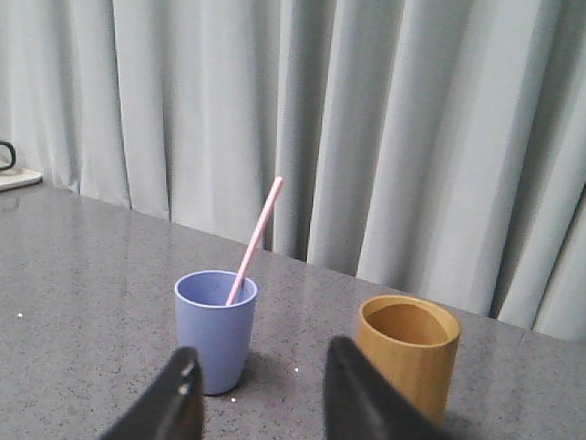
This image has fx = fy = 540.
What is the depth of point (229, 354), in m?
0.512
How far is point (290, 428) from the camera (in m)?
0.496
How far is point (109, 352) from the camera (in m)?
0.587
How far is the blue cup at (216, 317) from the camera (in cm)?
51.8
